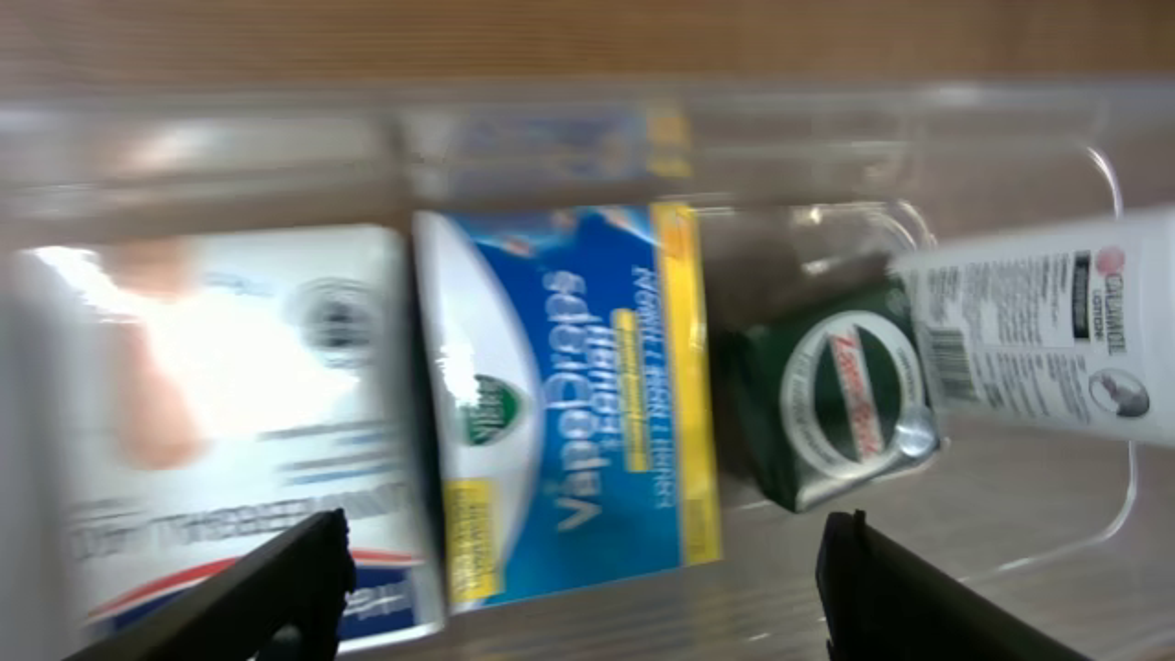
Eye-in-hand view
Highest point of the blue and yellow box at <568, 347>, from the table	34 millimetres
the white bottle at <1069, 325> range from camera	162 millimetres
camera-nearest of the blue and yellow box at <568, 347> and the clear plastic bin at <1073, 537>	the blue and yellow box
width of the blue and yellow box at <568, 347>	79 millimetres
